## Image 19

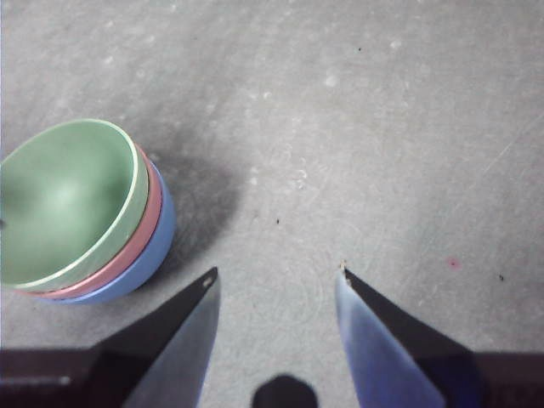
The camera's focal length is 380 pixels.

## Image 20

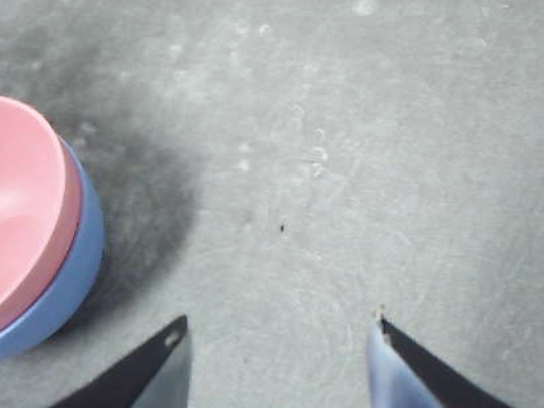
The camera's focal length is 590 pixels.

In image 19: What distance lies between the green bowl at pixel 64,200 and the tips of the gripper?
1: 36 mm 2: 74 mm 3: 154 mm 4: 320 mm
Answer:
4
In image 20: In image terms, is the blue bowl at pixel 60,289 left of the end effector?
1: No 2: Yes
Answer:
2
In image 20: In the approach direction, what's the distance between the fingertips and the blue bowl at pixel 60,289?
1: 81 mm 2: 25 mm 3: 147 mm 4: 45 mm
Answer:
3
